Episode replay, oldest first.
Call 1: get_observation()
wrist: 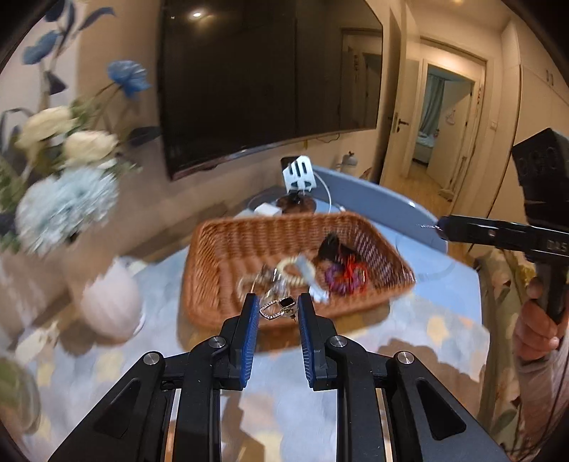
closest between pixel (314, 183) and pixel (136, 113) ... pixel (136, 113)
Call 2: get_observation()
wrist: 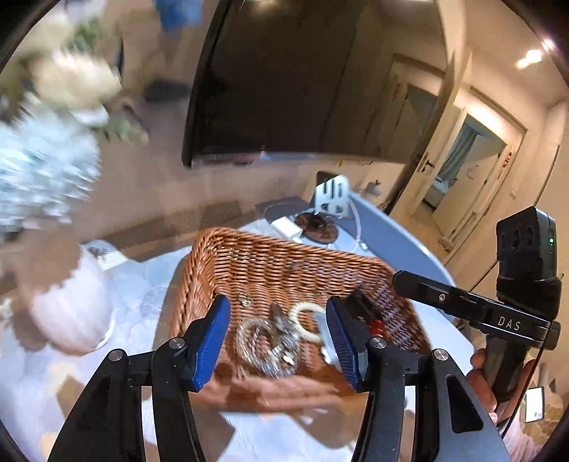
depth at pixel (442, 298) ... 12 cm
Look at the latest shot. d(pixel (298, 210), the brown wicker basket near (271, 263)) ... 23 cm
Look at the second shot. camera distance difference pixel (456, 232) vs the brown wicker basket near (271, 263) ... 241 cm
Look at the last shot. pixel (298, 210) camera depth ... 49 cm
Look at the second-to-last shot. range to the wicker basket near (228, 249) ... 35 cm
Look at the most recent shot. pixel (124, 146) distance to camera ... 18 cm
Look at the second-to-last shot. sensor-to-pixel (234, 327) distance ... 9 cm
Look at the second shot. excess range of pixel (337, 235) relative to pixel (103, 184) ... 25 cm
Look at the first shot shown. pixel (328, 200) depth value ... 54 cm
